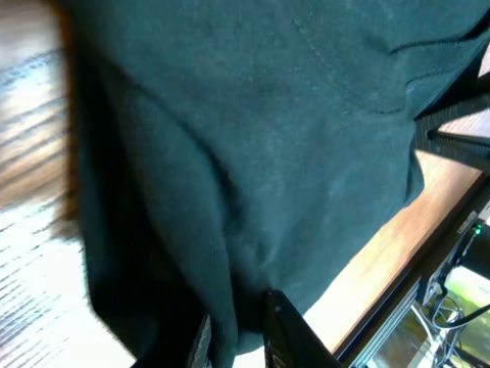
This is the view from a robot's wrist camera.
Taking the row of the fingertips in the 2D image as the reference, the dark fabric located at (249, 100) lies above it.
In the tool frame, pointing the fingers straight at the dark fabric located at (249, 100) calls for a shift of 0.3 centimeters to the right and 4.8 centimeters up.
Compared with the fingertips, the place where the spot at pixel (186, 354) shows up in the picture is lower.
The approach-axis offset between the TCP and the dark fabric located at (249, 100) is 4.5 centimeters.
